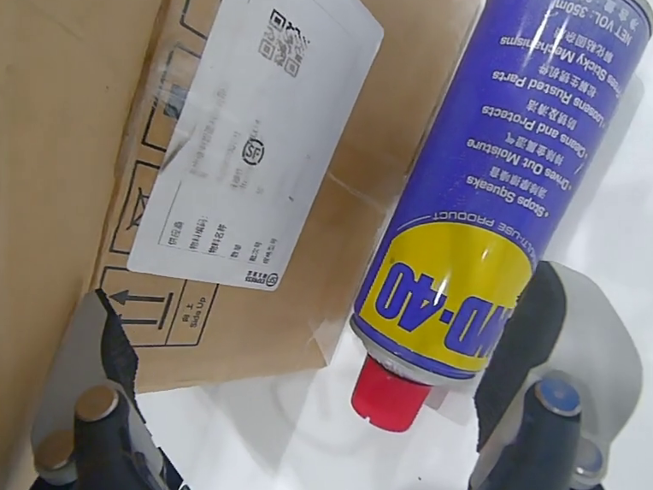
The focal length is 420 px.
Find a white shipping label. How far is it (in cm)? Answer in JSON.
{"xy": [261, 136], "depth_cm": 16.5}
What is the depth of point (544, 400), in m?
0.069
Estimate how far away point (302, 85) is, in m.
0.169
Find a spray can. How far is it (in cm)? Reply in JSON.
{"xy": [500, 154], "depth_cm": 15.3}
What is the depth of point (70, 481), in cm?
7.6
